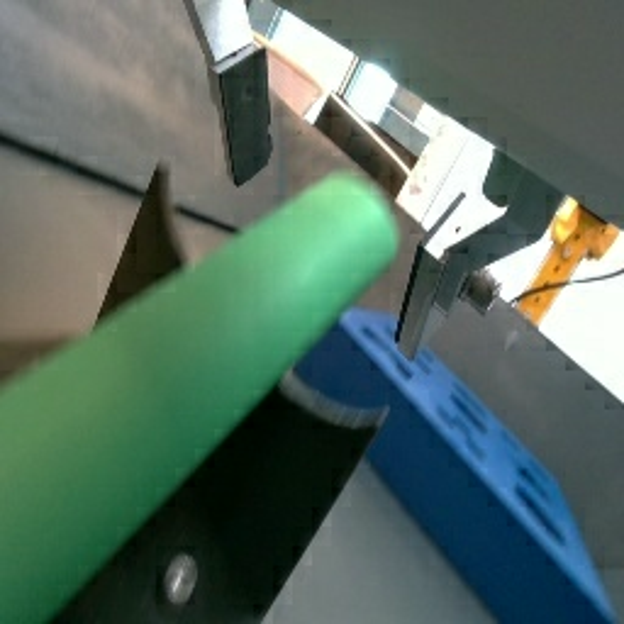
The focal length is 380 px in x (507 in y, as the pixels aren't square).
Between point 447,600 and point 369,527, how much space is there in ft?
0.185

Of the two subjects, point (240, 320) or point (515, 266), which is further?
point (515, 266)

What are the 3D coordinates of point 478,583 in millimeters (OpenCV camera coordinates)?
(114, 134, 247)

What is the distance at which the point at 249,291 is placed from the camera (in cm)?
11.3

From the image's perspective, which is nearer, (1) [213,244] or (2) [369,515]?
(2) [369,515]

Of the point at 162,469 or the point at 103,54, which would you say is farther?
the point at 103,54

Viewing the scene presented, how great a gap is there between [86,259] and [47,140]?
10.7 centimetres

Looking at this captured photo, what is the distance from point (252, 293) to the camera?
113mm

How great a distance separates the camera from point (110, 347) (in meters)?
0.094

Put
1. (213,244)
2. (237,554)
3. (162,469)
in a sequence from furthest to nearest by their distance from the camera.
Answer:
(213,244), (237,554), (162,469)

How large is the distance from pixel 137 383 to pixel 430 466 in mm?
224

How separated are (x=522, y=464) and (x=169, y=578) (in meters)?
0.352

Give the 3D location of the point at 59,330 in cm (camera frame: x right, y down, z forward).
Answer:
(-11.4, 0.6, 17.6)

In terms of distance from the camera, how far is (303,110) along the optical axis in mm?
971

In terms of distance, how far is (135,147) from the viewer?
1.165 ft

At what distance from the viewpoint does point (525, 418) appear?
472mm

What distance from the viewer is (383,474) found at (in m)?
0.276

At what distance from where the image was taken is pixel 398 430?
0.272 metres

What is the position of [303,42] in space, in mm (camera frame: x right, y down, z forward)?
(-12, -1770, 3310)

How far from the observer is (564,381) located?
0.467 metres

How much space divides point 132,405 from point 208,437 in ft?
0.067

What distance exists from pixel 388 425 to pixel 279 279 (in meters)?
0.185

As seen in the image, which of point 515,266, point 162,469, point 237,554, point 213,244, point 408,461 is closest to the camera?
point 162,469
